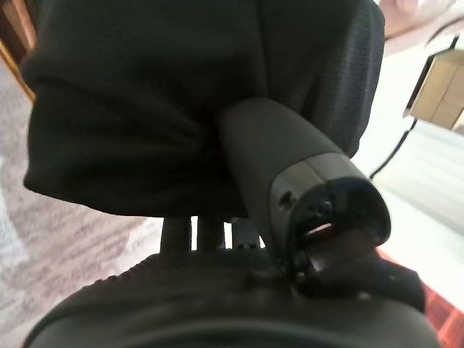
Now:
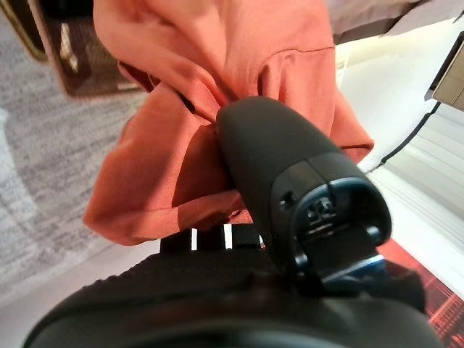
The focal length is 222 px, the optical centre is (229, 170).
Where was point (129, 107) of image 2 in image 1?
hidden
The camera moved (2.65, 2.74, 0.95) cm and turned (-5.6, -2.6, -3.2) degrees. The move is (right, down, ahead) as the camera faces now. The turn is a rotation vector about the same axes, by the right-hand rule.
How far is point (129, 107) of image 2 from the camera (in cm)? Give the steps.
Same point in image 1: hidden, so can't triangulate
Estimated depth: about 73.0 cm
